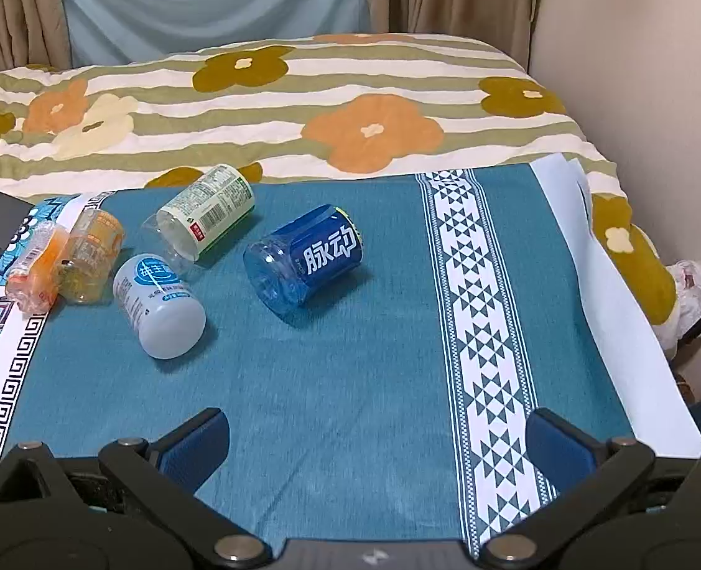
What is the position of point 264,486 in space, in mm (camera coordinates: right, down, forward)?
(-62, 140, 301)

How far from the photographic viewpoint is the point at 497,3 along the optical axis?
1.302 m

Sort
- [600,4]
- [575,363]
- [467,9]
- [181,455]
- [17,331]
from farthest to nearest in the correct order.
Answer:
1. [467,9]
2. [600,4]
3. [17,331]
4. [575,363]
5. [181,455]

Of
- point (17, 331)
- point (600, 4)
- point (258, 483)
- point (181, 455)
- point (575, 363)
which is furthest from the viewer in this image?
point (600, 4)

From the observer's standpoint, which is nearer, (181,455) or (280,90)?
(181,455)

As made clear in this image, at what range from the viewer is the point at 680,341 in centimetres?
60.9

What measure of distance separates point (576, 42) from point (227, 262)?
1162 millimetres

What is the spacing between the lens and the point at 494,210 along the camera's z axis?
18.87 inches

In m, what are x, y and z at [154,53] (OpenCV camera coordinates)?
(-0.743, -0.870, 1.479)

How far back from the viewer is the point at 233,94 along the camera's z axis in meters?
1.034

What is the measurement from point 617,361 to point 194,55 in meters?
1.352

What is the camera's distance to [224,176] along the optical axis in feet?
1.425

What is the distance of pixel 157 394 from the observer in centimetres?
35.1

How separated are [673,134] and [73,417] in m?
1.082

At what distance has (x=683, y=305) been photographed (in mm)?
665

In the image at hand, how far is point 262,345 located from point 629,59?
1029 mm

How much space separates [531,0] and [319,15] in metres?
0.734

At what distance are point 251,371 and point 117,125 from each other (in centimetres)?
92.4

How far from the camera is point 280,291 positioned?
0.370 m

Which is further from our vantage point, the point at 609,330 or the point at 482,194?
the point at 482,194

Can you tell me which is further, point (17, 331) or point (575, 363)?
point (17, 331)

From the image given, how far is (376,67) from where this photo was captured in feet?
3.588

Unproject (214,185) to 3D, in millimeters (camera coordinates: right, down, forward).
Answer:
(-131, -96, 427)
